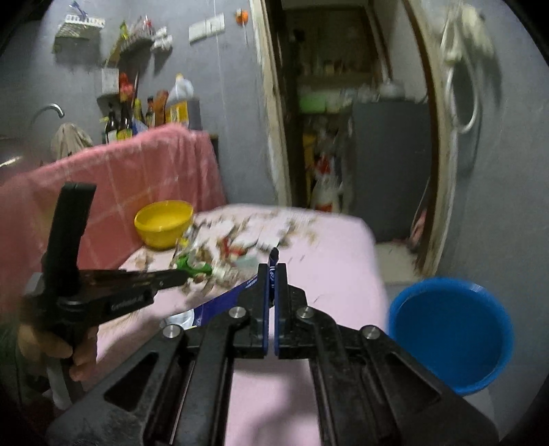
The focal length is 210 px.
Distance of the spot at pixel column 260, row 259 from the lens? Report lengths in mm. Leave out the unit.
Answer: 338
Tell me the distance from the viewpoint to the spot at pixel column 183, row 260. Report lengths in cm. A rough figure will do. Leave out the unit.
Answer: 22
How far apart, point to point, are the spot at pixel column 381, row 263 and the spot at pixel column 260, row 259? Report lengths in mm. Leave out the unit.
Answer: 948
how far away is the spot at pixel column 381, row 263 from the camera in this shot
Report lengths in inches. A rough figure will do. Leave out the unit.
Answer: 40
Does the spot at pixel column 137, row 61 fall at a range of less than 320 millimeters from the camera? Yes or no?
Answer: no
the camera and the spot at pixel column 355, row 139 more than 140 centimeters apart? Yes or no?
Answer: no
